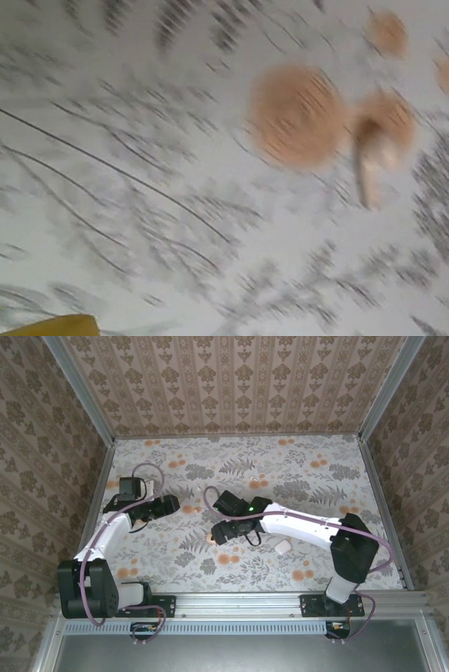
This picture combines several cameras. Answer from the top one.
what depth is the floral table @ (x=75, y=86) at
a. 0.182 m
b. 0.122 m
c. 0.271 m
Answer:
a.
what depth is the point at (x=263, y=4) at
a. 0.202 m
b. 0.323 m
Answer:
a.
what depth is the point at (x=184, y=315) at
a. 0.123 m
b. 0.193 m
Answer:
b.
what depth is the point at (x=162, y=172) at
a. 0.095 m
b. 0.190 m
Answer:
b.
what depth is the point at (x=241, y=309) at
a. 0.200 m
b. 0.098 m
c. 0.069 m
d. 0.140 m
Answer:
a.
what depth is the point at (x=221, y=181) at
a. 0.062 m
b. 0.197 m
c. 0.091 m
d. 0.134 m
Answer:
b.
